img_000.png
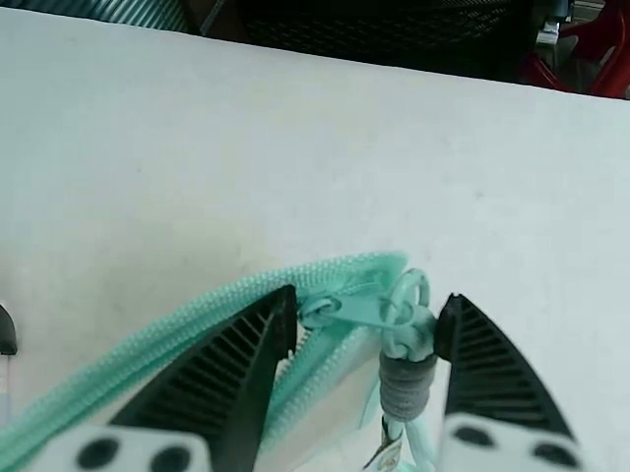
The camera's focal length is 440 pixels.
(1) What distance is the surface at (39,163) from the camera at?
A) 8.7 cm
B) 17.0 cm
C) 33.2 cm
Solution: C) 33.2 cm
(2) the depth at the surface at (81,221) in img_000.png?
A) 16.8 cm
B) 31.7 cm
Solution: B) 31.7 cm
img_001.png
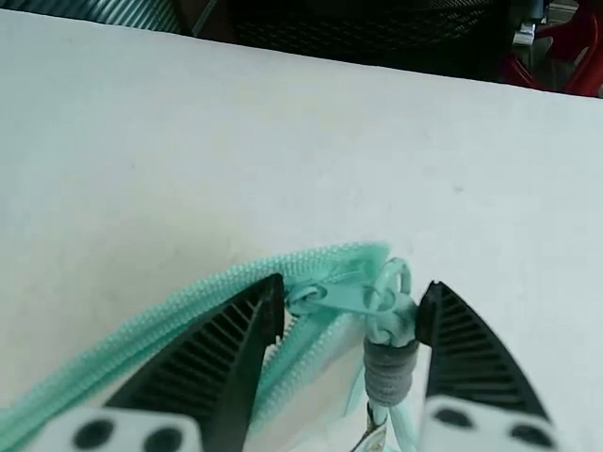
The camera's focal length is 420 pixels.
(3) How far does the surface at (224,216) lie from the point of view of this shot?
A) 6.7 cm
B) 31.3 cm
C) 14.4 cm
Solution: B) 31.3 cm
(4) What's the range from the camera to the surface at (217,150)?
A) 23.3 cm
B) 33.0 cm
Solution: B) 33.0 cm
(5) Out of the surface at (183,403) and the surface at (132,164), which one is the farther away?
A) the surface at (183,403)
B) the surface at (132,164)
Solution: B) the surface at (132,164)
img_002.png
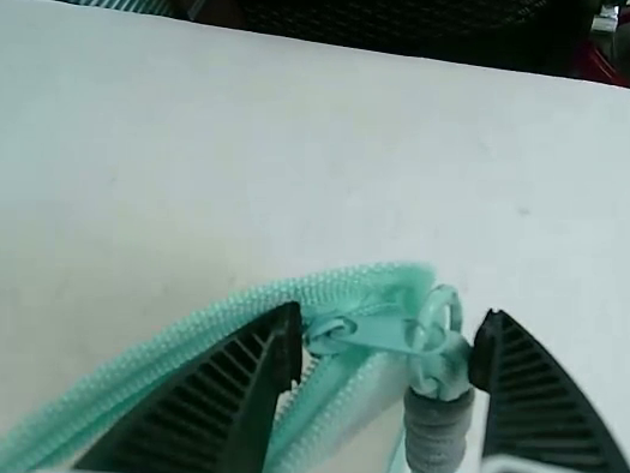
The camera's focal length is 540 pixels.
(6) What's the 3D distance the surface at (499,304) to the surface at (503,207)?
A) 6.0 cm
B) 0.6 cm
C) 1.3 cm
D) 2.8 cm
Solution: A) 6.0 cm
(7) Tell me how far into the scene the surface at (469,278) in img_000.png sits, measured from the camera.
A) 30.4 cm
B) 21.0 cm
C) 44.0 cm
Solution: A) 30.4 cm
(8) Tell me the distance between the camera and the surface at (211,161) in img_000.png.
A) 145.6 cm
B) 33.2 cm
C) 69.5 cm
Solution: B) 33.2 cm
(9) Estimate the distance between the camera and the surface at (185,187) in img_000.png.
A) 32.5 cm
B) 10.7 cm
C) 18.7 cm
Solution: A) 32.5 cm
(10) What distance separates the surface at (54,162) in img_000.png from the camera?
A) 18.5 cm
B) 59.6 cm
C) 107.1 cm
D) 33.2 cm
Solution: D) 33.2 cm
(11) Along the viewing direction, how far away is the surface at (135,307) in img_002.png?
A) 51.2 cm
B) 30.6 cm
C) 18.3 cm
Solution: B) 30.6 cm
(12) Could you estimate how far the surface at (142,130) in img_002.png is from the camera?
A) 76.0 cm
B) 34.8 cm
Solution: B) 34.8 cm
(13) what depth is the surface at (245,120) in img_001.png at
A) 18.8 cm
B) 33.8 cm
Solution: B) 33.8 cm
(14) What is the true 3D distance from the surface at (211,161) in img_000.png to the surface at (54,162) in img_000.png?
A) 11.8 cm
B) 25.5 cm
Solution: A) 11.8 cm
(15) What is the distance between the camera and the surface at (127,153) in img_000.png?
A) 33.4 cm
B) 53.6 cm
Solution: A) 33.4 cm
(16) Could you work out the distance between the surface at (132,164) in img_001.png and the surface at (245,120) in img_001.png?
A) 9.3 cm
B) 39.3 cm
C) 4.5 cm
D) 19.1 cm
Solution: A) 9.3 cm
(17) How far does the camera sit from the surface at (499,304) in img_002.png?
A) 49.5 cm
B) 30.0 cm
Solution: B) 30.0 cm
